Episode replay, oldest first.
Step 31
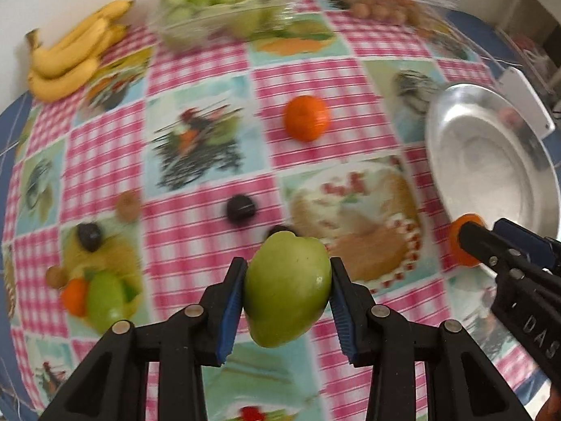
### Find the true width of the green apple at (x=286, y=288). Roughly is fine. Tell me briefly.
roughly 4cm

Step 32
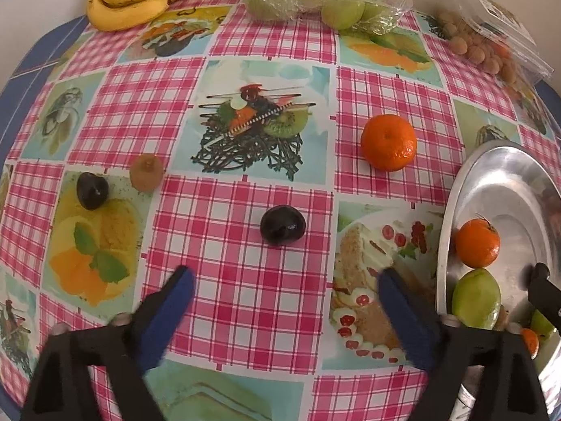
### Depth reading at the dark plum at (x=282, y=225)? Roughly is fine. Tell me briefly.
About 14cm.

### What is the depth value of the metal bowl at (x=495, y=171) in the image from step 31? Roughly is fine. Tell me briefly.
About 21cm from the camera.

